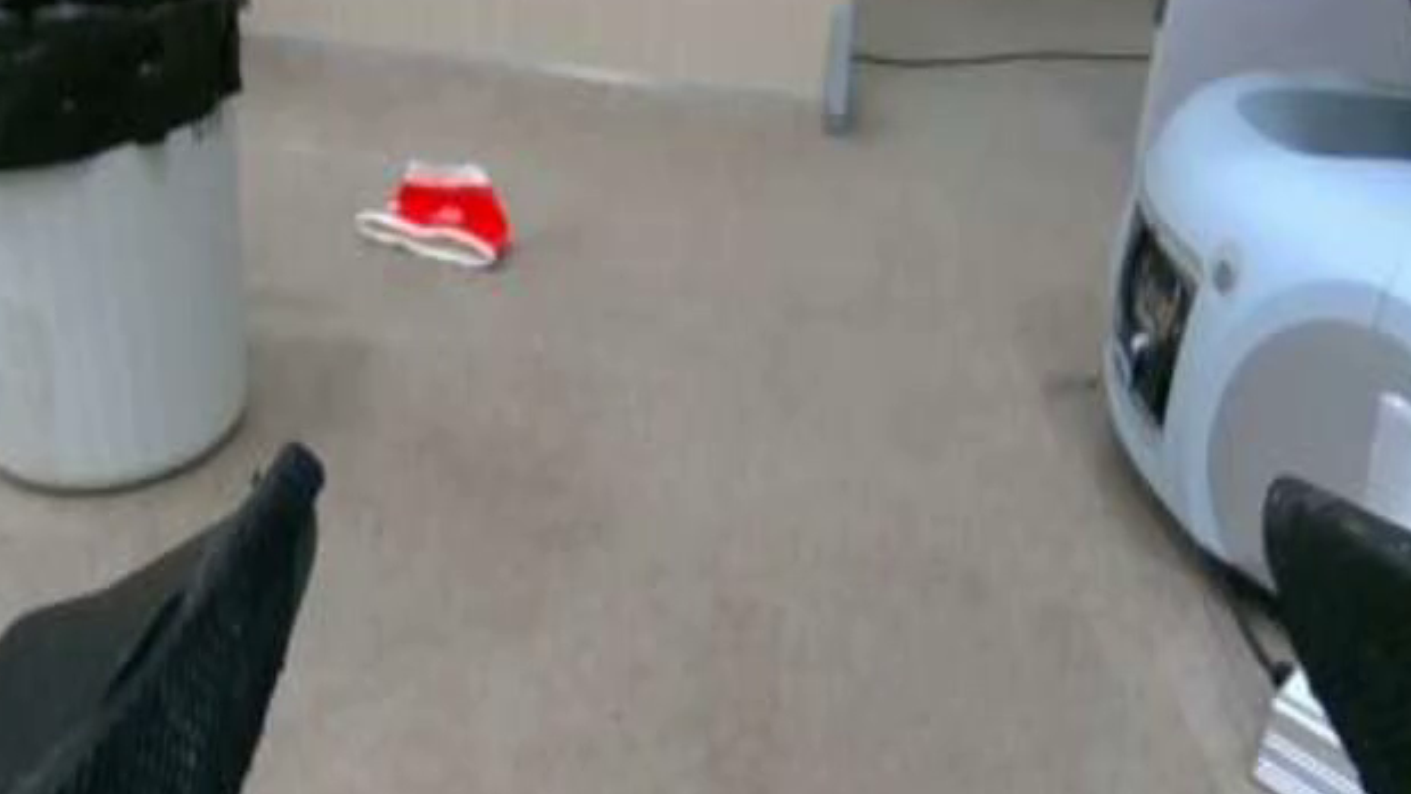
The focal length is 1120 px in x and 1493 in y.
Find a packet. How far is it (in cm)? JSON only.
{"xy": [438, 213], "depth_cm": 113.9}
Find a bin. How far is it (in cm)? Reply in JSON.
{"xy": [67, 236], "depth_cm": 71.1}
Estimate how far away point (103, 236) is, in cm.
72.2
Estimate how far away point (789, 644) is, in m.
0.720
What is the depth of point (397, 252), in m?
1.141
